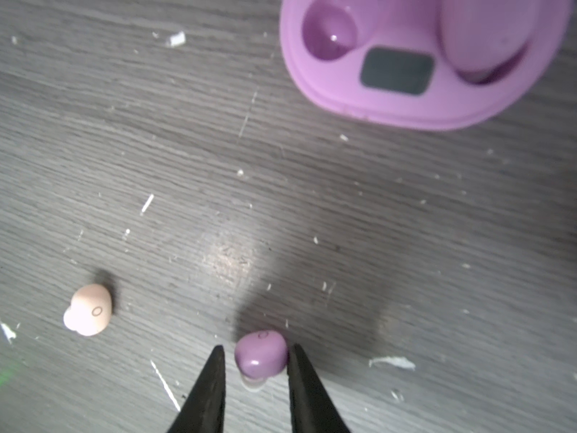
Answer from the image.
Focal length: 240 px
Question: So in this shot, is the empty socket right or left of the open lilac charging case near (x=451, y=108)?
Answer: left

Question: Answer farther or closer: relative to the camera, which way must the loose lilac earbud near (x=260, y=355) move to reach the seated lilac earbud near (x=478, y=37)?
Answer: closer

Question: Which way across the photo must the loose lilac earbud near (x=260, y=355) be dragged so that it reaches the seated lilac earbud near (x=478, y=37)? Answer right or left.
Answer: right

